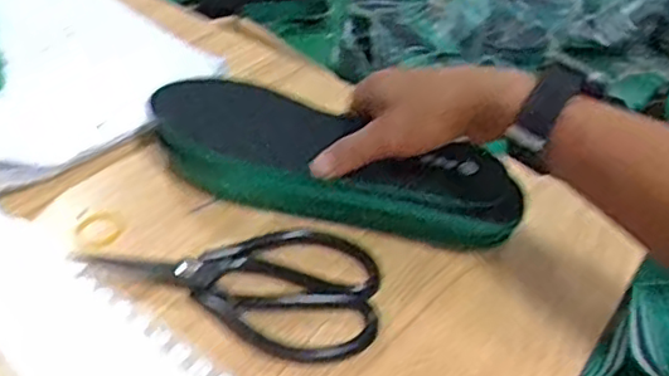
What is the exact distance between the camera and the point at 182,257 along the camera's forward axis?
1.532ft

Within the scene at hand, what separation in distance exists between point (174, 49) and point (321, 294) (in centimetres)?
28.3

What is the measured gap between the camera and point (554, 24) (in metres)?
2.323

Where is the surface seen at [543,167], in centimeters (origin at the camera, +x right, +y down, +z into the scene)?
(12.2, -1.2, 42.5)

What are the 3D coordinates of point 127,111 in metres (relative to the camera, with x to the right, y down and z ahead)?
(-0.162, -0.060, 0.570)

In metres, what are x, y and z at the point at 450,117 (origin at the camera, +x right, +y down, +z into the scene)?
(0.069, -0.042, 0.434)

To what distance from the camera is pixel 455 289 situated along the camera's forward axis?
47.0 cm

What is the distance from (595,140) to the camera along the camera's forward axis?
15.61 inches

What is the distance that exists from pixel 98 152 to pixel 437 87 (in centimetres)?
25.8

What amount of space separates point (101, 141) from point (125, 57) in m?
0.110

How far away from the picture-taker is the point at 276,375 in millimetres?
411

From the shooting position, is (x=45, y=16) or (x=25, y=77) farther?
(x=45, y=16)

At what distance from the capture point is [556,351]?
433 mm

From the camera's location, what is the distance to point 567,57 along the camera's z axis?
7.678 feet

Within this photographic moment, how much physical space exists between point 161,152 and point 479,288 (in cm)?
24.8

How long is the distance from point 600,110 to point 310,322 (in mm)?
206

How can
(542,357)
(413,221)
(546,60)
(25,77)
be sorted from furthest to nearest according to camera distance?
(546,60) > (25,77) > (413,221) > (542,357)

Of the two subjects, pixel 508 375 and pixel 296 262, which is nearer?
pixel 508 375

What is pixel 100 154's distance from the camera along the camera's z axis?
0.534m

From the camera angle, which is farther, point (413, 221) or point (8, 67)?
point (8, 67)

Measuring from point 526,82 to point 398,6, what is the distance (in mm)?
1475

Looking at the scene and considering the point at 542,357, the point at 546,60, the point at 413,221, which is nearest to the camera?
the point at 542,357

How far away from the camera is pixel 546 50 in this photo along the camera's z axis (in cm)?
231.4
